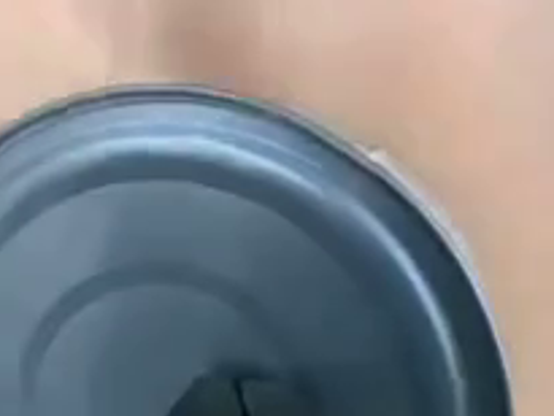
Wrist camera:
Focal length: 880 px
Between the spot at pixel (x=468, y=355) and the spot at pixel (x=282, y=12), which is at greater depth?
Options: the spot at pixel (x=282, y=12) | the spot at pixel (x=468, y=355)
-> the spot at pixel (x=282, y=12)
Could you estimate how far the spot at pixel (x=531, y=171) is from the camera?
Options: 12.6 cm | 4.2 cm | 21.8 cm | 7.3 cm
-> 12.6 cm
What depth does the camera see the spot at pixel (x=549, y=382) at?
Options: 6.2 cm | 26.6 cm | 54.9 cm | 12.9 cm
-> 12.9 cm
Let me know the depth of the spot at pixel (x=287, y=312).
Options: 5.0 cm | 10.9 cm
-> 10.9 cm
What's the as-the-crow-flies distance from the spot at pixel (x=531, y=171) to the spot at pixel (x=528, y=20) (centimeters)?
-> 2.0 cm
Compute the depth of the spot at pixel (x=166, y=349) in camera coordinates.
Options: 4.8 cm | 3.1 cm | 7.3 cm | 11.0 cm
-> 11.0 cm
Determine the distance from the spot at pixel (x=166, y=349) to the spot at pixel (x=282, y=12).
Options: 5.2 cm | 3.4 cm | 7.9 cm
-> 5.2 cm
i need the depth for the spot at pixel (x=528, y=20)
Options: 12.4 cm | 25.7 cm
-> 12.4 cm
